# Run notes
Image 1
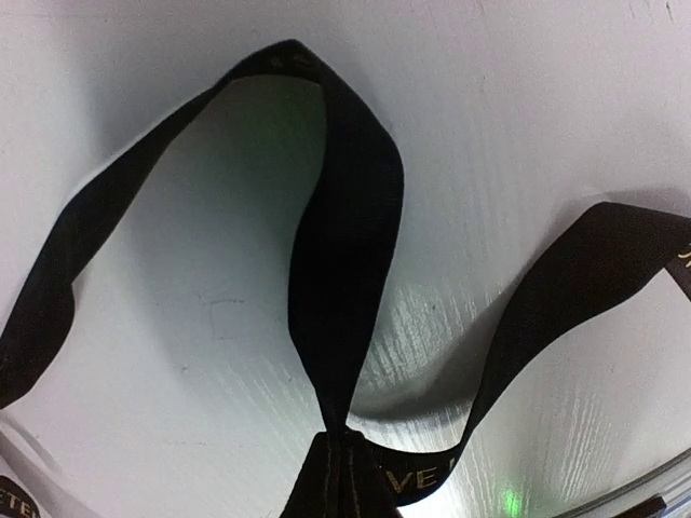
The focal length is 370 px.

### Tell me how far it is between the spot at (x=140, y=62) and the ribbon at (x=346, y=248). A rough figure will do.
roughly 0.07 metres

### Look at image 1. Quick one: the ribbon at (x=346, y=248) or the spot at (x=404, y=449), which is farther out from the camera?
The spot at (x=404, y=449) is the farther one.

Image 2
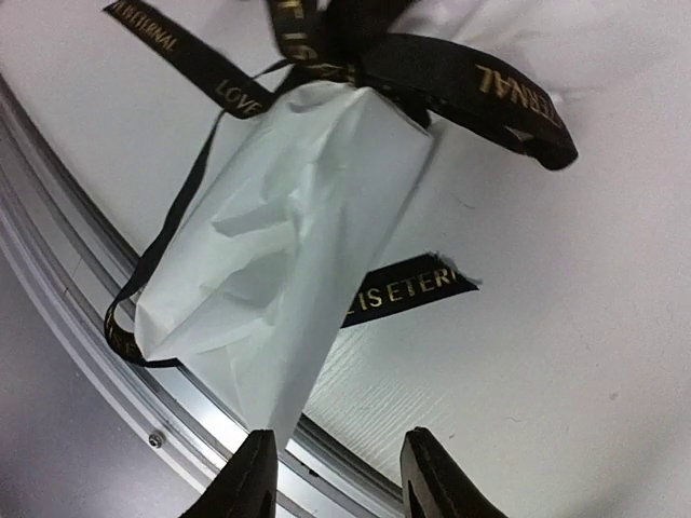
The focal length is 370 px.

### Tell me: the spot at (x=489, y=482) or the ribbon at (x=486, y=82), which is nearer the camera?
The ribbon at (x=486, y=82) is in front.

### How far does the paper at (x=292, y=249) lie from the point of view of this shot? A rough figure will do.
0.12 metres from the camera.

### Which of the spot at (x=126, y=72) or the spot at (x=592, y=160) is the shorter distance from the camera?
The spot at (x=592, y=160) is closer to the camera.

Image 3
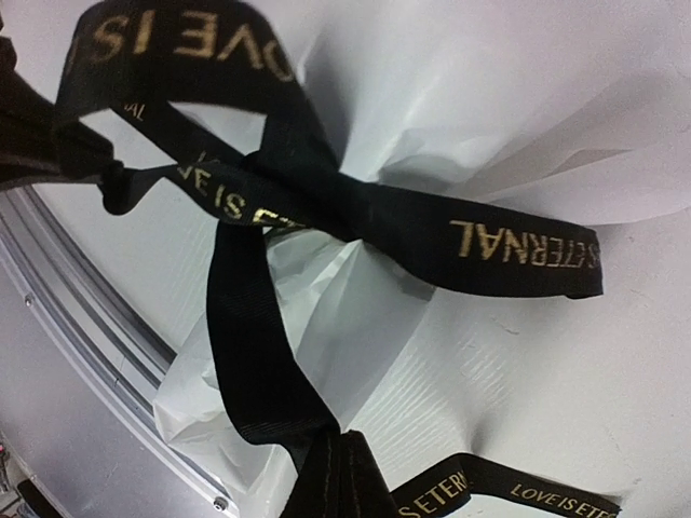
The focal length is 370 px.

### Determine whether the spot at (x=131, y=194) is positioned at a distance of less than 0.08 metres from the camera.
No.

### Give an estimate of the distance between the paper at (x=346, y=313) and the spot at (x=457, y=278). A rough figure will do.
Close to 0.04 metres.

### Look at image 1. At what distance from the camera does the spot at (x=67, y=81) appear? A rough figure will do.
Roughly 0.07 metres.

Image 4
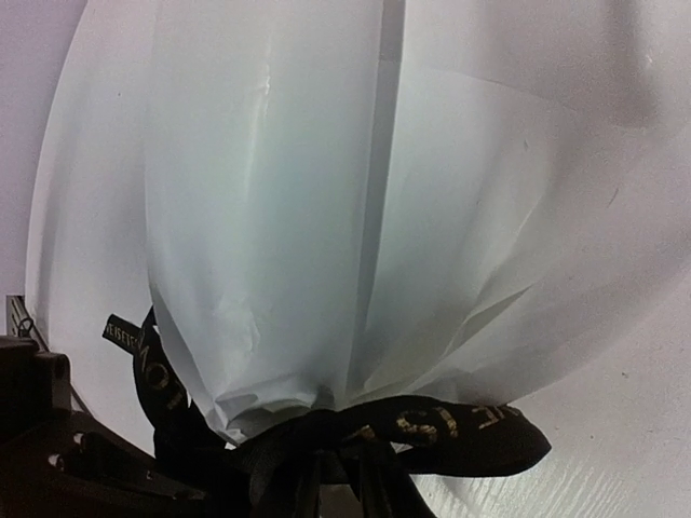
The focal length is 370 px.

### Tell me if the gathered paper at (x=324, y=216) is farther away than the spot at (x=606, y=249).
Yes.

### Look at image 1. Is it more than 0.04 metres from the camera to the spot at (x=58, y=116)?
Yes.

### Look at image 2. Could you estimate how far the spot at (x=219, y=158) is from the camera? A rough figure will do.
It's roughly 0.21 metres from the lens.

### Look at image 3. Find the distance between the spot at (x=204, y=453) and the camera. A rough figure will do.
0.14 metres, roughly.

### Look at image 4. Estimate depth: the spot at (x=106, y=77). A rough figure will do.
0.32 metres, roughly.

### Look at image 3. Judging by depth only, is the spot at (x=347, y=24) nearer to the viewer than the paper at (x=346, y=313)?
No.

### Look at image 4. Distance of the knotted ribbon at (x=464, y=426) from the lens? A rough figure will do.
Somewhere near 0.09 metres.

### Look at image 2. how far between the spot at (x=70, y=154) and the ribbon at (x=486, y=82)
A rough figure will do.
Estimated: 0.28 metres.

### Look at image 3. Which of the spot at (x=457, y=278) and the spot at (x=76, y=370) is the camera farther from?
The spot at (x=76, y=370) is farther.

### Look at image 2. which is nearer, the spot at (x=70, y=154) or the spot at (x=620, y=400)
The spot at (x=620, y=400), by the look of it.

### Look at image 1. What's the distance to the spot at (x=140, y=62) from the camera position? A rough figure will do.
Maybe 0.07 metres.

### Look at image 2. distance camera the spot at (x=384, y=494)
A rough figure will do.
Looks like 0.20 metres.

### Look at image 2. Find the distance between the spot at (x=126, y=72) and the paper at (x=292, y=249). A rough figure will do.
I get 0.21 metres.

